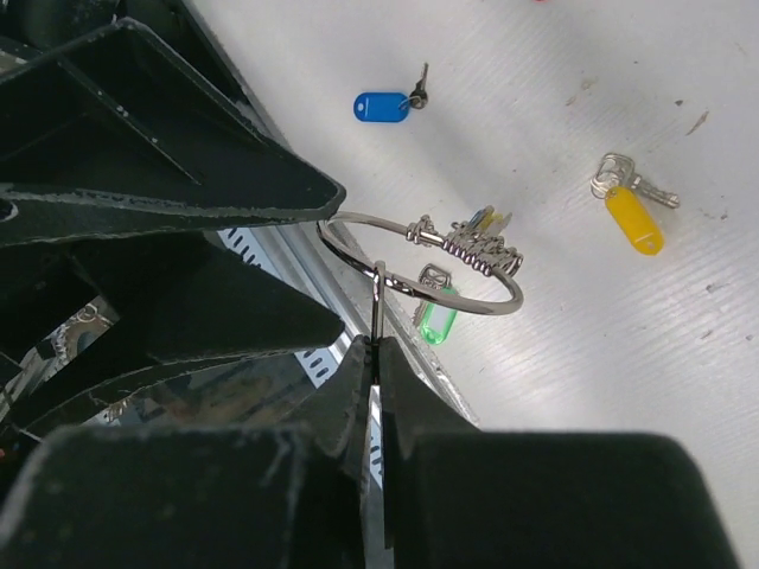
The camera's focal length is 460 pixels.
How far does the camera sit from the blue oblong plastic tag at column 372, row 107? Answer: 35.8 cm or so.
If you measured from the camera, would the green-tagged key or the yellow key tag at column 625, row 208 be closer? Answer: The yellow key tag, I think.
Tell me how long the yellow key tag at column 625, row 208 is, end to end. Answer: I'd guess 4.8 cm.
